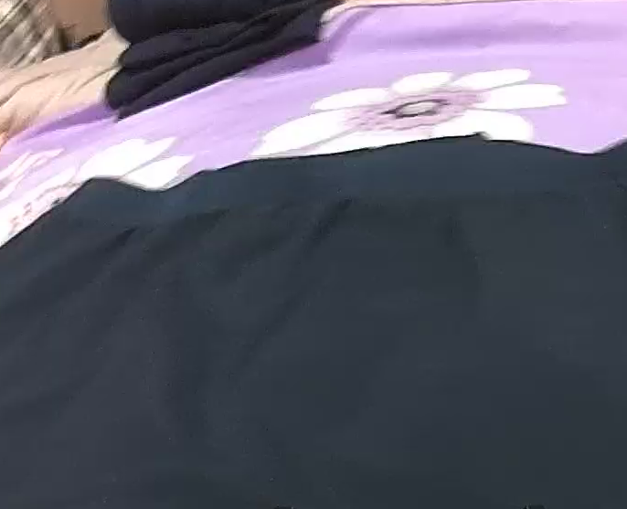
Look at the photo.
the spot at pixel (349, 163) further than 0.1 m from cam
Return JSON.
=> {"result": true}
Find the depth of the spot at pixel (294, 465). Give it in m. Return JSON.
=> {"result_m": 0.153}
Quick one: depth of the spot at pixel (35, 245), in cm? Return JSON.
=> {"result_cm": 34.6}
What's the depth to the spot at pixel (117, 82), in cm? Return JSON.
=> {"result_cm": 75.0}
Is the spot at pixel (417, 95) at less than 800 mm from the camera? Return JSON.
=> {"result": true}
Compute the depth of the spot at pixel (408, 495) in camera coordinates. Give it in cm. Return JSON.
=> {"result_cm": 13.3}
